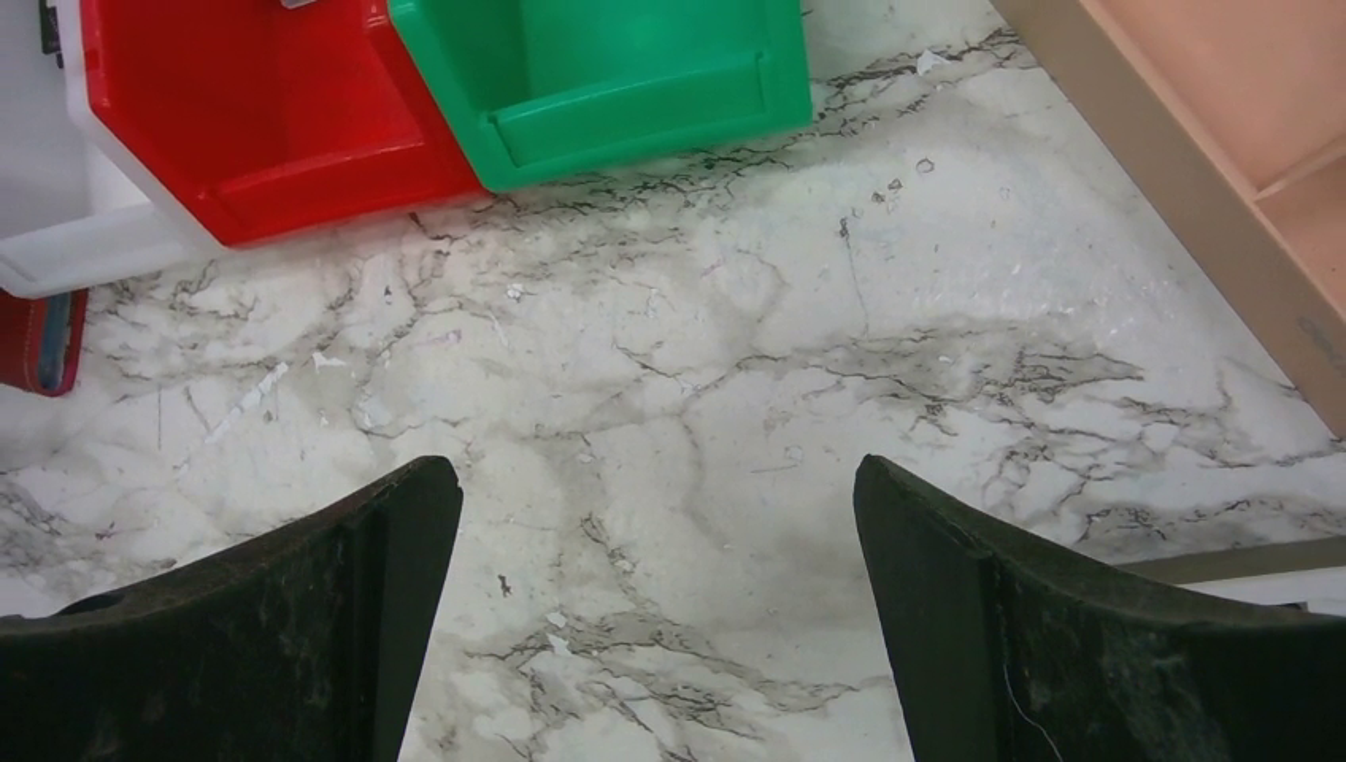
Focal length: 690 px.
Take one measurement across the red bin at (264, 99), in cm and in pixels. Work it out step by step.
Real size ≈ 12.2 cm
Edges: (103, 123), (446, 123)
Size in the image = 446 - 103 = 343 px
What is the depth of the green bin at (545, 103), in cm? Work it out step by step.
Real size ≈ 12.2 cm
Edges: (434, 95), (808, 95)
Size in the image = 808 - 434 = 374 px
Distance = focal length · real size / size in the image = 690 · 12.2 / 374 = 22.5 cm
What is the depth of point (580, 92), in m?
0.226
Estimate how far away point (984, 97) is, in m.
0.240
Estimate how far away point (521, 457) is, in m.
0.283
